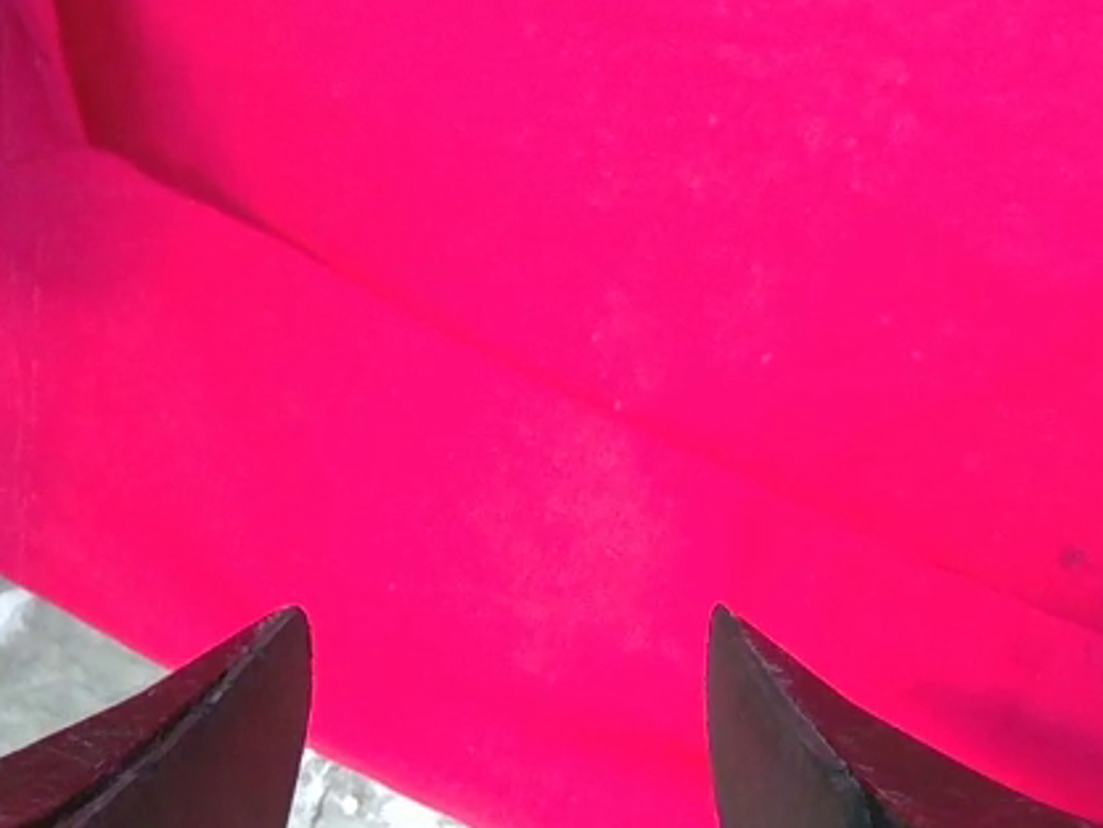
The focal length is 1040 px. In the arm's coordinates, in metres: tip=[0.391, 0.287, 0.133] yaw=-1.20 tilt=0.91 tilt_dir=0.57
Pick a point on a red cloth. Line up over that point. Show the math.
Red cloth: pixel (503, 276)
Going straight down, the gripper lands at: (639, 588)
Offset right in the picture ≈ -0.034 m
Offset up in the picture ≈ 0.080 m
Picture right, in the arm's axes = (cos(yaw), sin(yaw)) = (cos(-1.20), sin(-1.20)) = (0.362, -0.932)
Picture up, in the arm's axes = (-sin(yaw), cos(yaw)) = (0.932, 0.362)
Move = offset right · picture right + offset up · picture up = -0.034 · (0.362, -0.932) + 0.080 · (0.932, 0.362) = (0.062, 0.061) m
Target = tip + move = (0.391, 0.287) + (0.062, 0.061) = (0.453, 0.348) m
Length of the move = √(0.062² + 0.061²) = 0.087 m
Lined up already (within 0.02 m)? 0.087 ≥ 0.02, so no
